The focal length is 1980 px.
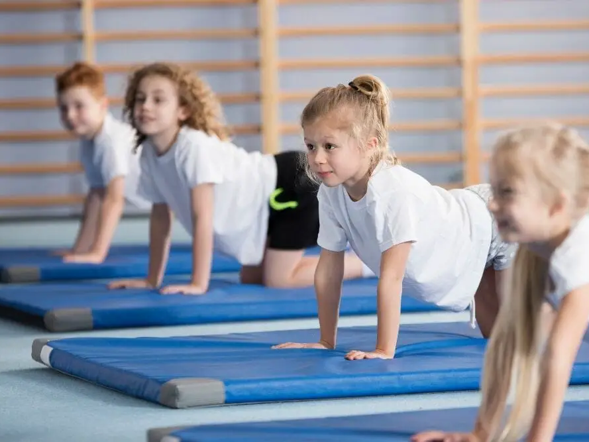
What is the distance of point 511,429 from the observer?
333 centimetres

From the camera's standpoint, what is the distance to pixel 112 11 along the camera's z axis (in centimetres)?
1473

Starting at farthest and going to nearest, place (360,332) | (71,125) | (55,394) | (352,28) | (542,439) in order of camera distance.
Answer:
(352,28) → (71,125) → (360,332) → (55,394) → (542,439)

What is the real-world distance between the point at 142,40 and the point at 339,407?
35.1 feet

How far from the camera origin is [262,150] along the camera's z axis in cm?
1476

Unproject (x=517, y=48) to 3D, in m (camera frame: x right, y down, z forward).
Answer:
(1.70, -1.31, 15.09)

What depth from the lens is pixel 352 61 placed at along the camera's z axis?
14588 mm

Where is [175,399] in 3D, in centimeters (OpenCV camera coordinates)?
(-25, 38, 421)

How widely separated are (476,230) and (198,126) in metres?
2.21

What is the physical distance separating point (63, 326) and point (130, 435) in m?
2.38

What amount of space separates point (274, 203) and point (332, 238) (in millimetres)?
2651

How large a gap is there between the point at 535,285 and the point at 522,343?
126 mm

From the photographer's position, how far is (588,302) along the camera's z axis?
130 inches

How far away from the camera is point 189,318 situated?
6.49 metres

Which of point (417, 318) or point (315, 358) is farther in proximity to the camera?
point (417, 318)

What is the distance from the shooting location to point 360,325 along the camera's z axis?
6.24m

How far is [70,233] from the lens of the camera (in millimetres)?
12719

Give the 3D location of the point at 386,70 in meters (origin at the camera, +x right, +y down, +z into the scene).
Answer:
(0.70, -1.15, 15.13)

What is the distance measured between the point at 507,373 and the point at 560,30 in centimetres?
1188

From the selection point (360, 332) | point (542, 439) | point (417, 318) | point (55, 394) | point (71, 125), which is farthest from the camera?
point (71, 125)

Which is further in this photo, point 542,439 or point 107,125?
point 107,125

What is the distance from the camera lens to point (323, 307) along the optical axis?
5.07 metres
